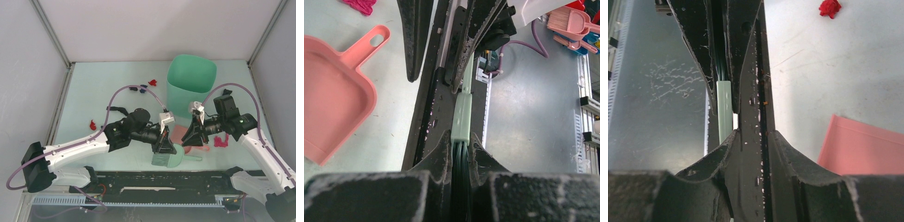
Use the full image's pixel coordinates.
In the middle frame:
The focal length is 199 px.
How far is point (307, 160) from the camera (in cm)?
25.4
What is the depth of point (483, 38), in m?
0.337
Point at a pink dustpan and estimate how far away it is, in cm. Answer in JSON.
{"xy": [314, 97], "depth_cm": 27.1}
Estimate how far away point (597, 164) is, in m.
0.627
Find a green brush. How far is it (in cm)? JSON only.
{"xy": [462, 113], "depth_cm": 11.9}
